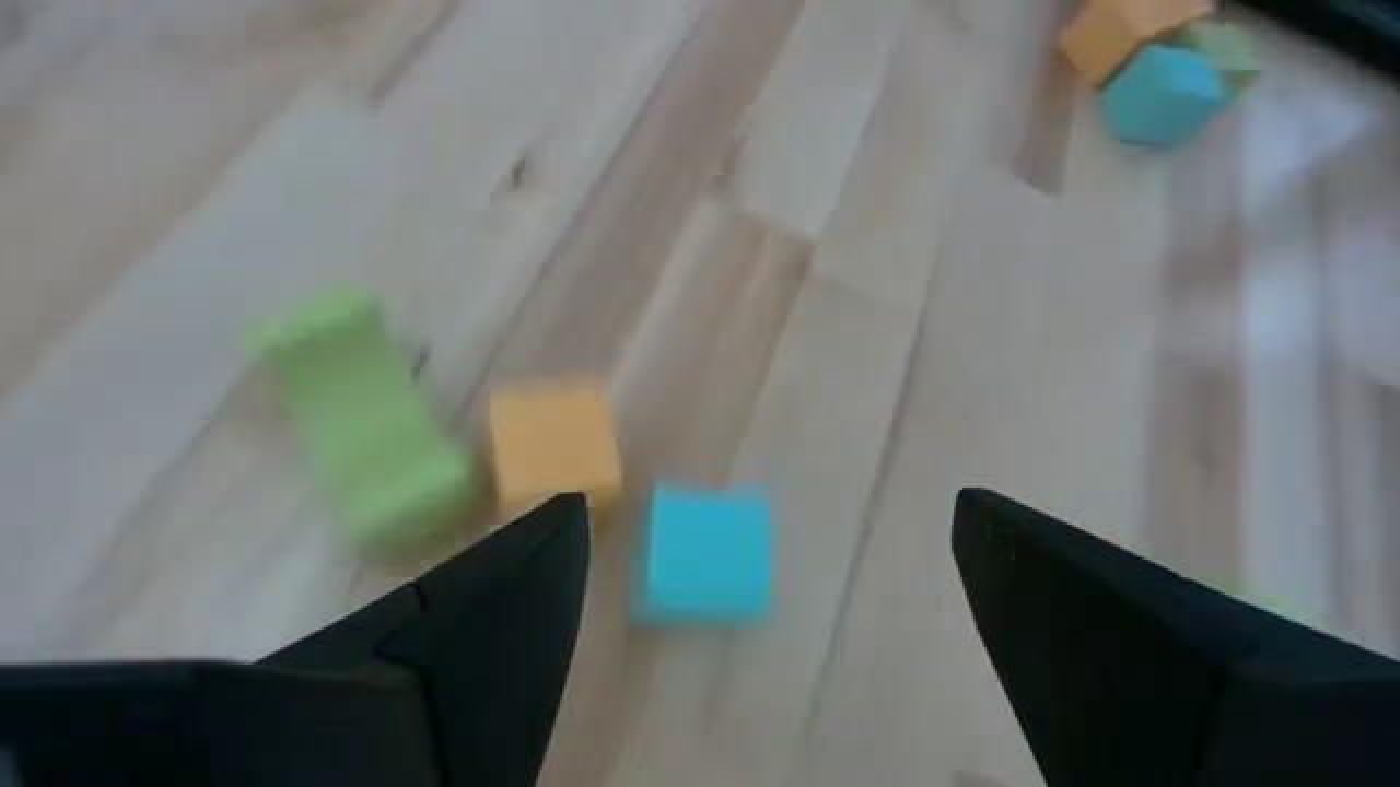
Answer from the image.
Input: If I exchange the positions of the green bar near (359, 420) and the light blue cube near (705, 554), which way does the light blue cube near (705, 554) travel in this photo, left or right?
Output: Left
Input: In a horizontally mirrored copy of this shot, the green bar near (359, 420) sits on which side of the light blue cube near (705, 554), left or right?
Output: Right
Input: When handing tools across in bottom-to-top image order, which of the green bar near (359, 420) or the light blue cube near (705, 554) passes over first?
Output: The light blue cube
